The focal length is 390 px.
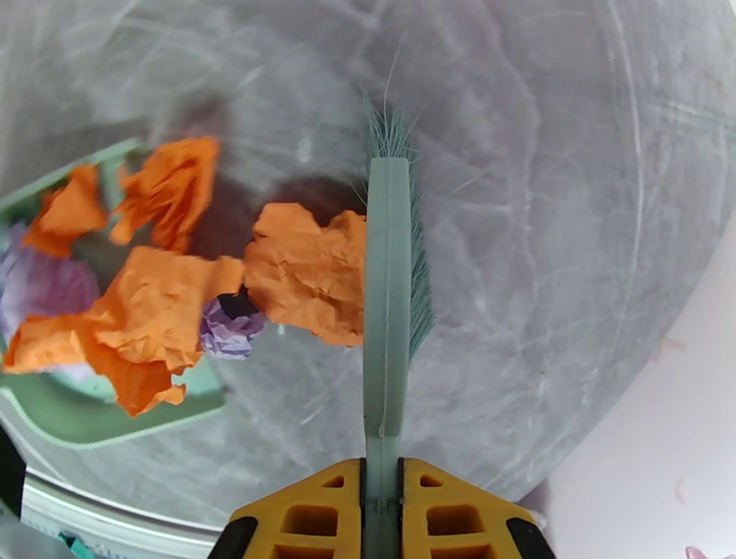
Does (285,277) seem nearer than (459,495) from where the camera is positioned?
No

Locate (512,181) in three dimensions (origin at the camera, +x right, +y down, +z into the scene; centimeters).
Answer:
(6.9, -5.1, 18.8)

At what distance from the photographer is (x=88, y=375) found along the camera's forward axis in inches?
6.35

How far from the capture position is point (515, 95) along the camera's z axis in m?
0.164

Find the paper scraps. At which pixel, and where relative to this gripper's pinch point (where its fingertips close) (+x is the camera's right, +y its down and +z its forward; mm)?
(308, 277), offset (-30, -50, 62)

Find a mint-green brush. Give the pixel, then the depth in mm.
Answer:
(387,277), 80 mm

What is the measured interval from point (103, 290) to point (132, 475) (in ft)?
0.528

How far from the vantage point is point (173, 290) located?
12.9 centimetres

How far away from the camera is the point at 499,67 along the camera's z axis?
6.09 inches

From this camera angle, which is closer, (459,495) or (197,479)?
(459,495)

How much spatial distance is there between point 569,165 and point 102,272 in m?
0.247

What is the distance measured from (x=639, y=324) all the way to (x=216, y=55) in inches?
15.35

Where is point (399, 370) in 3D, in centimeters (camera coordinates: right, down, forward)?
(0.4, 1.8, 7.8)

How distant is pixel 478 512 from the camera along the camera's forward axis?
0.065 m

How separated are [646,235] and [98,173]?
1.156ft

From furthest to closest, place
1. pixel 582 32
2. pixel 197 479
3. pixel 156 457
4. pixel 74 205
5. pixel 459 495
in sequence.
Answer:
1. pixel 197 479
2. pixel 156 457
3. pixel 582 32
4. pixel 74 205
5. pixel 459 495

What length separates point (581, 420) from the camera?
36.2cm

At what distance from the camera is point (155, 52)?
0.360ft

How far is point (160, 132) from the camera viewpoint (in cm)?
12.7
